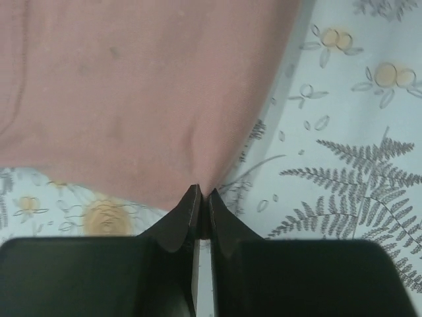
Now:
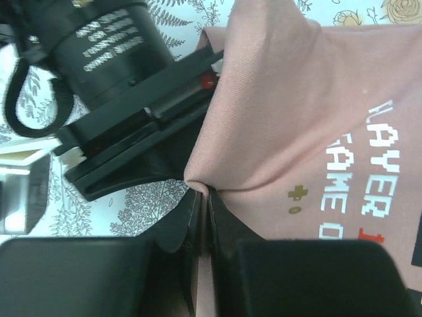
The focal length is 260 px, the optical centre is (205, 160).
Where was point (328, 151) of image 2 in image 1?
out of view
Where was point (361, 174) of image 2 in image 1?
out of view
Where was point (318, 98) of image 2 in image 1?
out of view
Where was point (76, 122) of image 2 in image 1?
moved
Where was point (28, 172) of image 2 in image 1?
out of view
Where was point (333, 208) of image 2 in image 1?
out of view
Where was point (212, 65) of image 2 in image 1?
moved
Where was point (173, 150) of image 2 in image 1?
moved
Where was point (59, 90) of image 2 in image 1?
moved
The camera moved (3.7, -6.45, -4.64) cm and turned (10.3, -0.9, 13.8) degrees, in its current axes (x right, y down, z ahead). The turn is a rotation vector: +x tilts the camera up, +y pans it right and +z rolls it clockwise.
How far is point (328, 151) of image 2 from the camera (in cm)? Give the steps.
In image 1: out of view, so can't triangulate
Depth ~ 17.3 cm
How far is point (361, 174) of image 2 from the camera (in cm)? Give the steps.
In image 1: out of view, so can't triangulate
Depth ~ 17.2 cm
